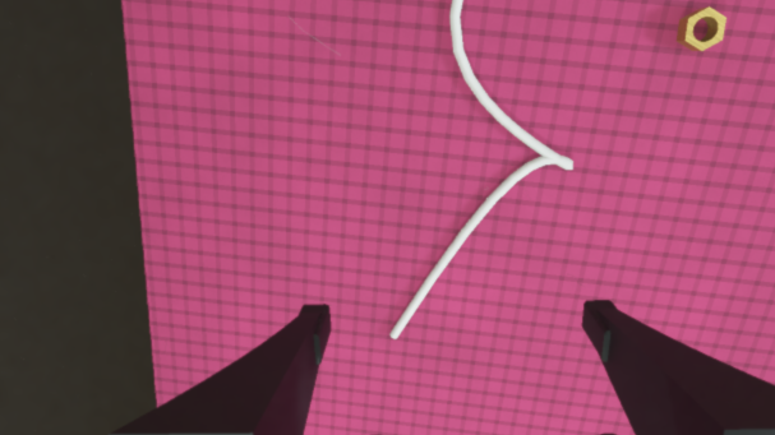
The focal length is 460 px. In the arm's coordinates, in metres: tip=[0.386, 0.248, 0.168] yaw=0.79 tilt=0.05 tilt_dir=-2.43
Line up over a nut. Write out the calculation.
Nut: at (713, 29)
Where the gripper would land: (447, 175)
Gap right in the picture ≈ 0.144 m
Gap up in the picture ≈ 0.081 m
Picture right, in the arm's axes = (cos(yaw), sin(yaw)) = (cos(0.79), sin(0.79)) = (0.704, 0.710)
Picture up, in the arm's axes = (-sin(yaw), cos(yaw)) = (-0.710, 0.704)
Move = gap right × picture right + gap up × picture up = 0.144 × (0.704, 0.710) + 0.081 × (-0.710, 0.704) = (0.044, 0.159) m
Goal = tip + move = (0.386, 0.248) + (0.044, 0.159) = (0.430, 0.407) m
Distance to move = √(0.044² + 0.159²) = 0.165 m
Already lined up (within 0.02 m)? 0.165 ≥ 0.02, so no
